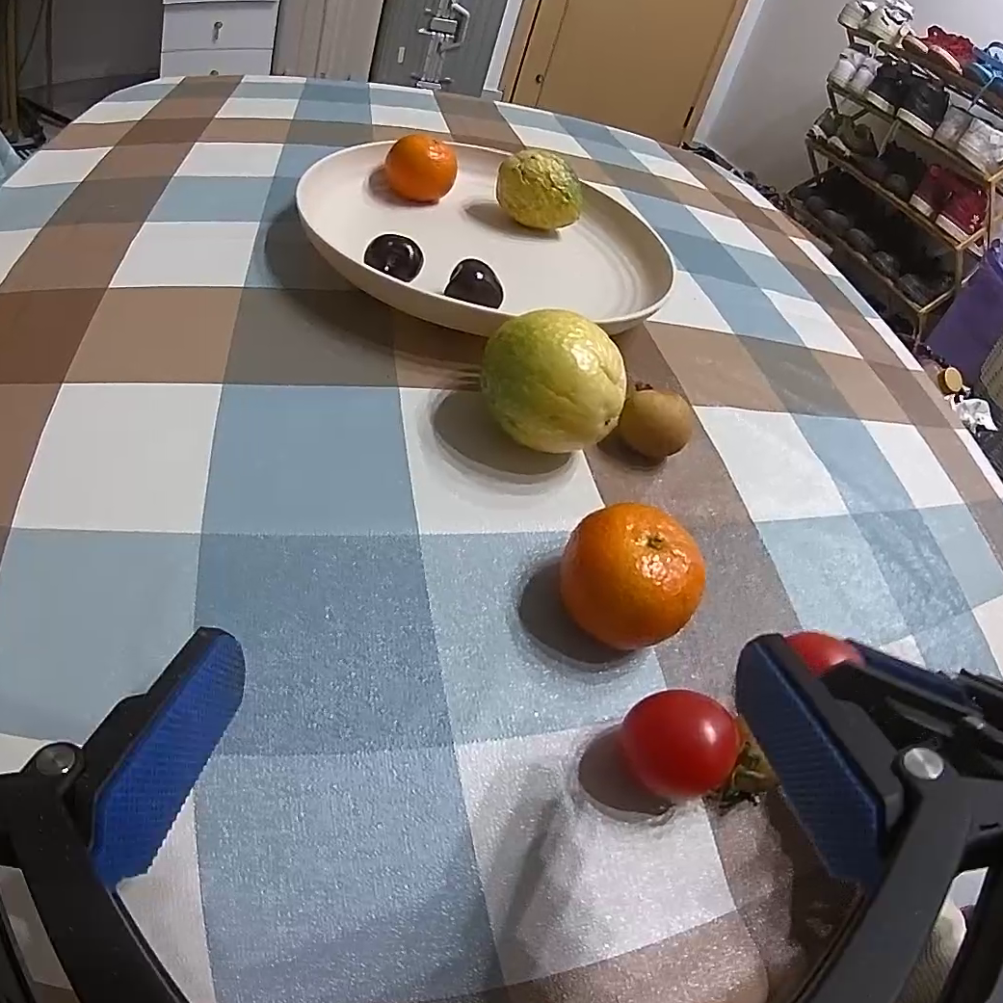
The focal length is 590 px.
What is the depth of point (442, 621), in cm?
16.3
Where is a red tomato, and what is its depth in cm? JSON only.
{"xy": [678, 739], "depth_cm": 12.5}
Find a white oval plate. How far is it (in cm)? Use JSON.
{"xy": [609, 269], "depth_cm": 32.3}
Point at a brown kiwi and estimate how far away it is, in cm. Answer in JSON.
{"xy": [657, 421], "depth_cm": 21.4}
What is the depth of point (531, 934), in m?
0.108
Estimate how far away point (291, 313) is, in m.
0.237
